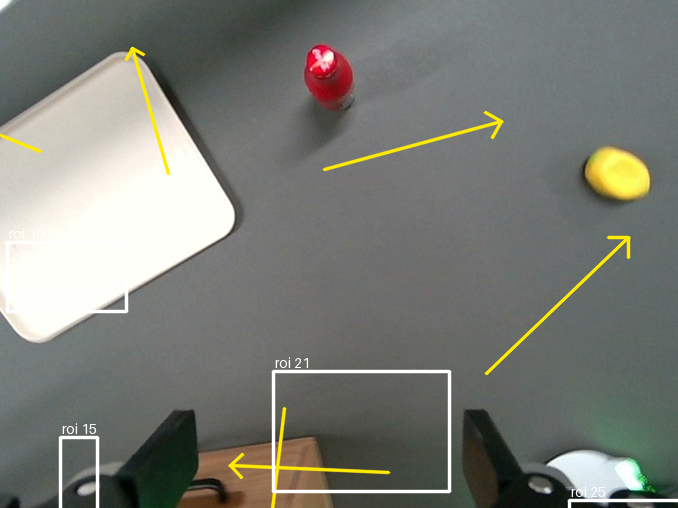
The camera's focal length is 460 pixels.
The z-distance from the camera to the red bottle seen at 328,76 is 42.9 cm.
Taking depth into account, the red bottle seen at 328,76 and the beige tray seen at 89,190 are 40.9 cm apart.
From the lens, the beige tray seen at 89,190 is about 64.4 cm away.
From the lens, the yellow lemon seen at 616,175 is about 56.2 cm away.
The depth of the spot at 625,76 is 57.8 cm.
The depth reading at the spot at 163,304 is 67.0 cm.
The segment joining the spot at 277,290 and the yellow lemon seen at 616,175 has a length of 47.5 cm.
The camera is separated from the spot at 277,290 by 65.8 cm.
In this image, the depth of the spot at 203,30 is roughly 59.7 cm.
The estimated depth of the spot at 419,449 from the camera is 69.3 cm.
